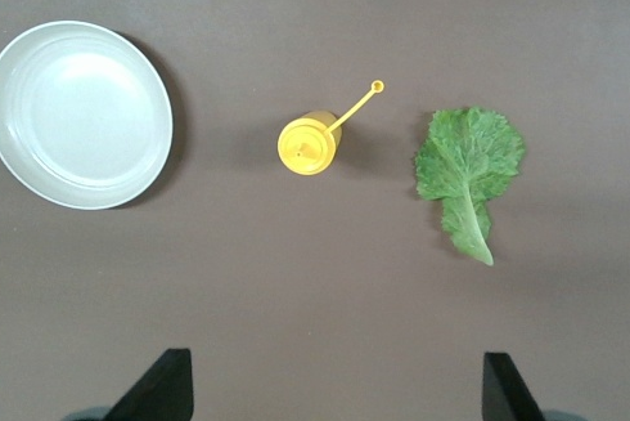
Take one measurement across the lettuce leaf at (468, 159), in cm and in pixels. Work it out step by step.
Physical span ≈ 14.0 cm
Opposite edges: (447, 232), (483, 109)
Span in pixels = √((483 - 447)² + (232 - 109)²) = 128 px
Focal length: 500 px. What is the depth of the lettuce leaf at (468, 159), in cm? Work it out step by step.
Distance = focal length × physical span / span in pixels = 500 × 14.0 / 128 = 54.7 cm
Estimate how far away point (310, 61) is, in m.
0.54
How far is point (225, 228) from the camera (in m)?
0.57
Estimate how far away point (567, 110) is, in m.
0.55
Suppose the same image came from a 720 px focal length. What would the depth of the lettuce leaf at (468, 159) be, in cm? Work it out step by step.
Distance = focal length × physical span / span in pixels = 720 × 14.0 / 128 = 78.8 cm
